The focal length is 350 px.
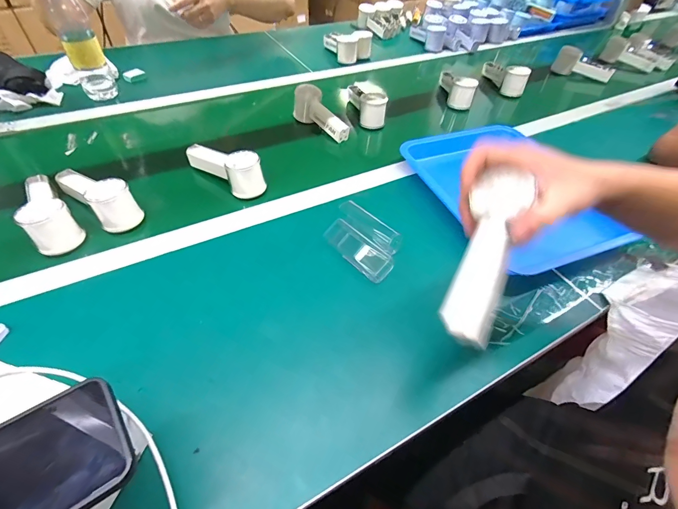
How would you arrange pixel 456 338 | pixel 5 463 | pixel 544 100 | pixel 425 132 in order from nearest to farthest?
pixel 5 463
pixel 456 338
pixel 425 132
pixel 544 100

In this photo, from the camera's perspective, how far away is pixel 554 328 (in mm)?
430

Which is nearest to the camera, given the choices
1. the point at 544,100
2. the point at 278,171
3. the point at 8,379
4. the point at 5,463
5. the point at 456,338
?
the point at 5,463

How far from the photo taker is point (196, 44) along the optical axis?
1062mm

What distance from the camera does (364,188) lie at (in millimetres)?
600

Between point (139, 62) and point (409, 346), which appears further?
point (139, 62)

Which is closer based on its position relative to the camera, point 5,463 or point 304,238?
point 5,463

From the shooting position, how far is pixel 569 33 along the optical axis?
1263 millimetres

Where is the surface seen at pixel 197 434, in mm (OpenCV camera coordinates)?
(-138, 175, 337)

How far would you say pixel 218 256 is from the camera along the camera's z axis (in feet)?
1.57

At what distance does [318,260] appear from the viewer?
48.5 centimetres

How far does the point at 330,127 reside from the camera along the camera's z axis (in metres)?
0.70

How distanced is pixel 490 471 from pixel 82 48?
103.2 centimetres

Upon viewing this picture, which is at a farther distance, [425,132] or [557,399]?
[425,132]

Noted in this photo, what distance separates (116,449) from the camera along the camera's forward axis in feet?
0.72

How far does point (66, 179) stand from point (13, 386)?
15.21 inches

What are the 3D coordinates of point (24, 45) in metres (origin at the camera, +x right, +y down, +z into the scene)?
(-1.761, -1.170, 1.938)

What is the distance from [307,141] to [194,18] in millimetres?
441

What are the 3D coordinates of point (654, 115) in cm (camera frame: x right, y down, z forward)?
(73.9, -32.5, 81.0)

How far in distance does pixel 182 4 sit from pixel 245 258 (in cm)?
71.2

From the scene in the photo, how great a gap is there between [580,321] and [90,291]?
0.62 metres

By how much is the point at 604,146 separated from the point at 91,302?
0.99 metres

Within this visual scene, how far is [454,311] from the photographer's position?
45.2 cm
